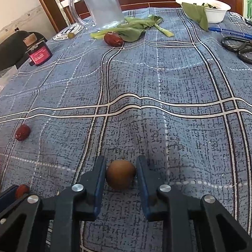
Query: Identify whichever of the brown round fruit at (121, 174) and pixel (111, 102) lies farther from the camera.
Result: pixel (111, 102)
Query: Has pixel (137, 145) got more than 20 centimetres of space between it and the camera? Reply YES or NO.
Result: NO
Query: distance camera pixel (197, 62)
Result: 17.6 centimetres
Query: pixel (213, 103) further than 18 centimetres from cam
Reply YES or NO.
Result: NO
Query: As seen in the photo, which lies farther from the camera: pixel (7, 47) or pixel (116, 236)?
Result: pixel (7, 47)
